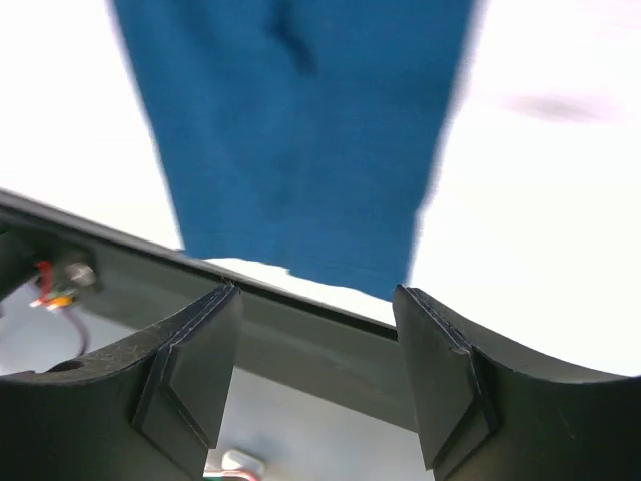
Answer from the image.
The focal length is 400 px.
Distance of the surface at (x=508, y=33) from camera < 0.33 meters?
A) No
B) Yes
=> B
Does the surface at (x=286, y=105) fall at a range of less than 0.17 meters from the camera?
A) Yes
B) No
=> B
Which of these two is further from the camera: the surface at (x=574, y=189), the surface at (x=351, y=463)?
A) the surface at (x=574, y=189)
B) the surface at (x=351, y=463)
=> B
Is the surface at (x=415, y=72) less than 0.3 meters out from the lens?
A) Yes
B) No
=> A
